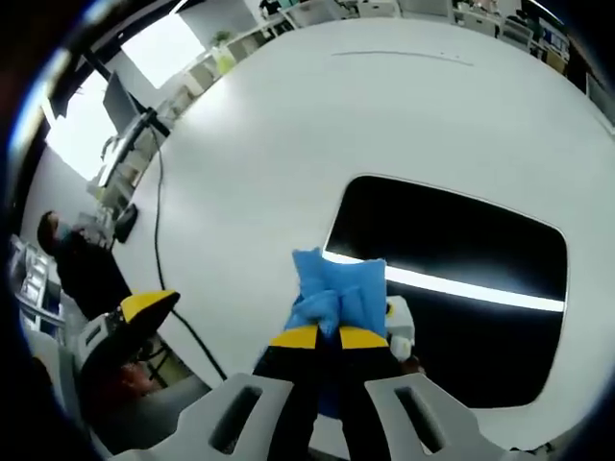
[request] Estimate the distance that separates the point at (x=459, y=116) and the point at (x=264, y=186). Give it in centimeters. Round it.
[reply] Somewhere around 24 cm.
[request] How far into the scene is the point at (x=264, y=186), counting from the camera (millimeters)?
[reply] Roughly 201 mm from the viewpoint.
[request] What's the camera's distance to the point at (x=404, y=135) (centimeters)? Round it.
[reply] I'd estimate 17 cm.
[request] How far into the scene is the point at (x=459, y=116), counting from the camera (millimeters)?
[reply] Maybe 163 mm.
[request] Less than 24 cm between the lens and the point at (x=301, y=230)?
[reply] Yep.
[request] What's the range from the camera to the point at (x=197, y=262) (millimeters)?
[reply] Roughly 195 mm from the viewpoint.
